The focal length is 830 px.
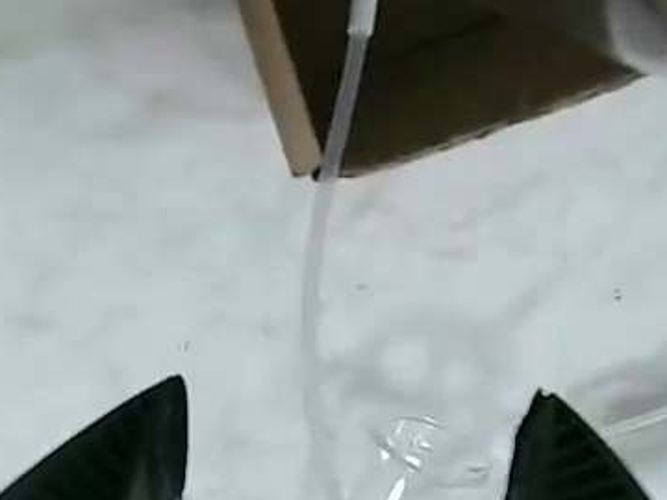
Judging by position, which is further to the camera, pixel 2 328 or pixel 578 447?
pixel 2 328

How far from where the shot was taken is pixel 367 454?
0.239m

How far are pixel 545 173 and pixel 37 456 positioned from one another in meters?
0.157

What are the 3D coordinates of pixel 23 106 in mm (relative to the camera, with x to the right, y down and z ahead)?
(-74, -34, 197)

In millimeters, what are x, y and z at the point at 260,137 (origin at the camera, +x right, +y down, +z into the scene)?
(-18, -28, 208)

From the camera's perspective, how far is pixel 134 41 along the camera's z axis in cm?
19.7

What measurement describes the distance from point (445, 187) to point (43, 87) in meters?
0.102

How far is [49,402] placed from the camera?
21.9cm

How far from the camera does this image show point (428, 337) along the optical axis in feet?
0.757

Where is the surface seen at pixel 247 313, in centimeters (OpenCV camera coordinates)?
(-2.3, 1.7, 22.0)

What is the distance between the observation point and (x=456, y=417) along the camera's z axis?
23.9 cm

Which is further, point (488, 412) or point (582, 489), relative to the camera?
point (488, 412)

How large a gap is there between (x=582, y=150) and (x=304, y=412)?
100mm

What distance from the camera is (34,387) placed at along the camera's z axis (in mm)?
217

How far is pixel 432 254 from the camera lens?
0.735 ft

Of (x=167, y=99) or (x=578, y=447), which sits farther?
(x=167, y=99)

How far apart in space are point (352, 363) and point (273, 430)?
0.030m

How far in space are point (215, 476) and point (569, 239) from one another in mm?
117

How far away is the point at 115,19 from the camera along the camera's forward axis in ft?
0.639

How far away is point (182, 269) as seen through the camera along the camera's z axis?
0.702 feet

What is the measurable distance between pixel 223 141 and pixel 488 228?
73 millimetres
